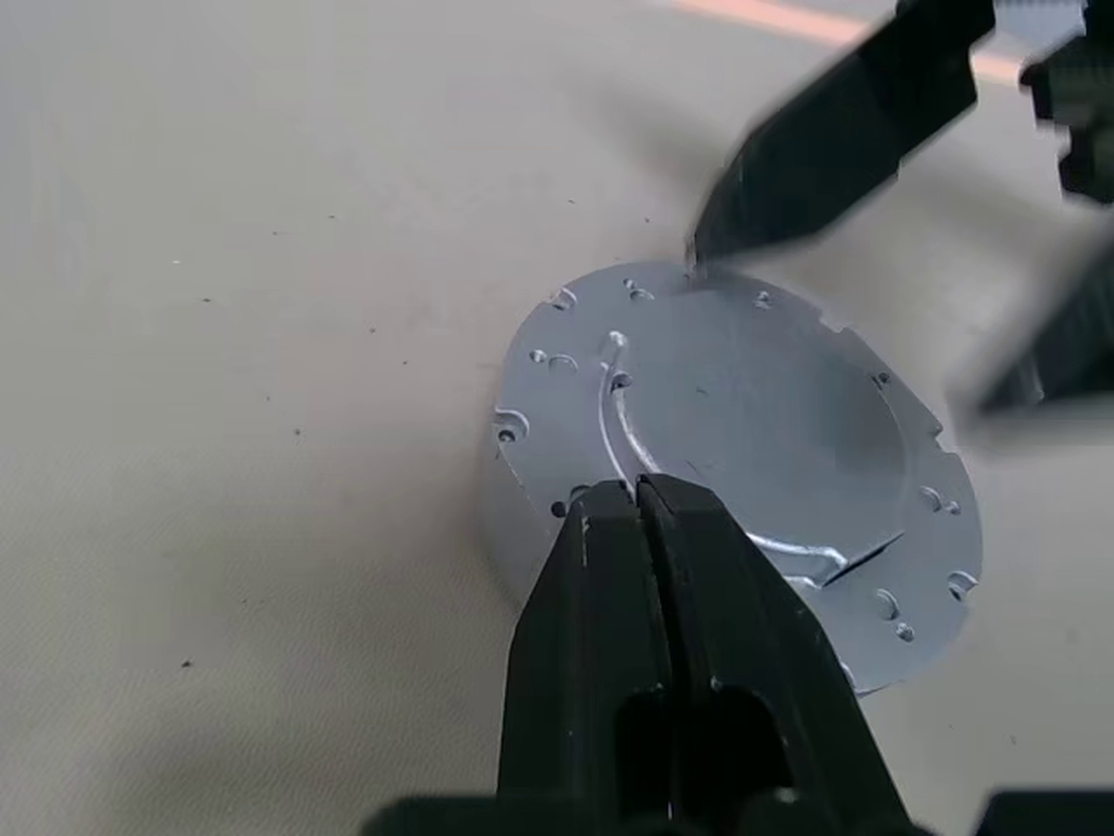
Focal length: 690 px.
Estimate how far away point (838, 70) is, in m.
0.13
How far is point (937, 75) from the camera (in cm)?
13.5
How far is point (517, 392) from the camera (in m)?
0.13
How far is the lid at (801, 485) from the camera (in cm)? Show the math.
Real size ~ 10.0 cm
Edges: (494, 399), (980, 536)
Size in the image = sqrt((980 - 494)**2 + (536 - 399)**2) = 505 px
Distance from the camera = focal length * real size / size in the image = 690 * 10.0 / 505 = 13.7 cm
